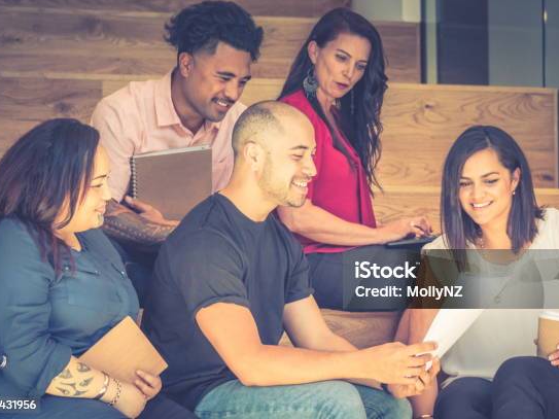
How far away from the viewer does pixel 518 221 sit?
419 centimetres

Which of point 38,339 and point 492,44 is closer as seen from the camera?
point 38,339

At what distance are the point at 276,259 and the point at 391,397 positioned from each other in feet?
1.21

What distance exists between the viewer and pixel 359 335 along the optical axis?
174 inches

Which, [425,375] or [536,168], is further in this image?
[536,168]

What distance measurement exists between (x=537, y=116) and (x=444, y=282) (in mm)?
1605

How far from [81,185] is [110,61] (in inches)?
106

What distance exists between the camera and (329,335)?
12.6 ft

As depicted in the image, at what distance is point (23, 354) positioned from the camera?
124 inches

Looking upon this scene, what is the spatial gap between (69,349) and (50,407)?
107 millimetres

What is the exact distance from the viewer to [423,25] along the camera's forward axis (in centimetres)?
664

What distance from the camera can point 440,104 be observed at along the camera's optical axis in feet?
18.3

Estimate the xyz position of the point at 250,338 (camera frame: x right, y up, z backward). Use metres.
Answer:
(-0.05, -0.23, -3.35)

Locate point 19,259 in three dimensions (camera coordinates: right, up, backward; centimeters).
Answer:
(-45, -9, -321)

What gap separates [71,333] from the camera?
131 inches

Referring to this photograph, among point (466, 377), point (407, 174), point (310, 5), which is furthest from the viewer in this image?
point (310, 5)

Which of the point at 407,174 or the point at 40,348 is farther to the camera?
the point at 407,174

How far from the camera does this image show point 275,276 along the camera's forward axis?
3.73 m

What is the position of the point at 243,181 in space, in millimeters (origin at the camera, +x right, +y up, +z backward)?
(-72, 56, -3686)

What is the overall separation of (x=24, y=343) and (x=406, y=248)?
154 cm

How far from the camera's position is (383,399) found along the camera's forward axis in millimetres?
3625

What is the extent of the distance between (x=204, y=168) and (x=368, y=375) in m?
1.18

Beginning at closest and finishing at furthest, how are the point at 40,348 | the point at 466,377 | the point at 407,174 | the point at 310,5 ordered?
the point at 40,348 → the point at 466,377 → the point at 407,174 → the point at 310,5
